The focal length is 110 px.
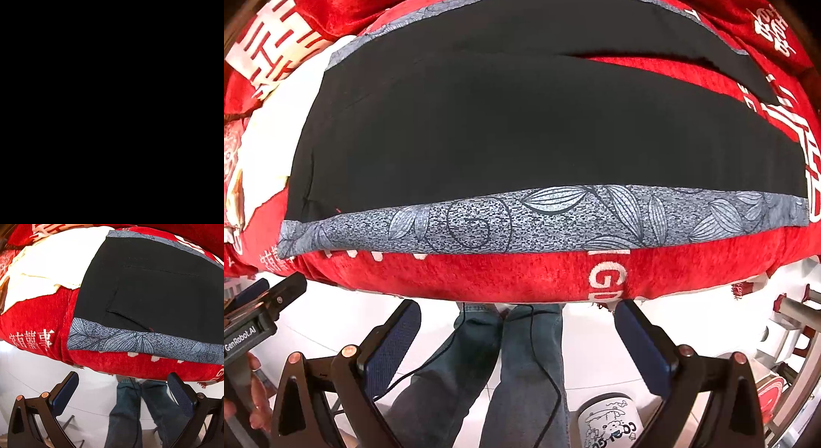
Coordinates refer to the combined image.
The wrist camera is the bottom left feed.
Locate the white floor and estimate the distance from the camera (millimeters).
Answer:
(35,379), 769 millimeters

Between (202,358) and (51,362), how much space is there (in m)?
0.92

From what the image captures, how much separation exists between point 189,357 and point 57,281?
0.33 m

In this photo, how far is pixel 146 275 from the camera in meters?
0.17

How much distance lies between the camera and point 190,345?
141 mm

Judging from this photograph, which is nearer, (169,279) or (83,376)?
(169,279)

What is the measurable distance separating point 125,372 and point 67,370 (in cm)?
65.9

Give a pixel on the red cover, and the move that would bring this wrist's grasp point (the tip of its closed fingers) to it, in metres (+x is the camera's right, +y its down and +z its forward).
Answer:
[35,313], offset (-0.216, -0.100, 0.095)

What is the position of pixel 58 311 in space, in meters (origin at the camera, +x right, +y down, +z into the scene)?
(-0.126, -0.059, 0.224)

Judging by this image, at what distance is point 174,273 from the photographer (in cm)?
16.7

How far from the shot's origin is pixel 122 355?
20.1 cm

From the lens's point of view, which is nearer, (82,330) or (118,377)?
(82,330)

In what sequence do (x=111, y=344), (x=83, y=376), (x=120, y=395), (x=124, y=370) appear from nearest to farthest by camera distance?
1. (x=111, y=344)
2. (x=124, y=370)
3. (x=120, y=395)
4. (x=83, y=376)

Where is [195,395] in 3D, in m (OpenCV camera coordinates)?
(0.065, 0.047, 0.055)

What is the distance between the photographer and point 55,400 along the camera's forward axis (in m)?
0.06

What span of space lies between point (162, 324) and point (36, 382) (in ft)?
3.71

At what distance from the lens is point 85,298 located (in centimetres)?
17.0

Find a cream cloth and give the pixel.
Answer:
[49, 262]

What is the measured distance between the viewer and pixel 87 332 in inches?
5.99

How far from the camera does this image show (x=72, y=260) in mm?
227
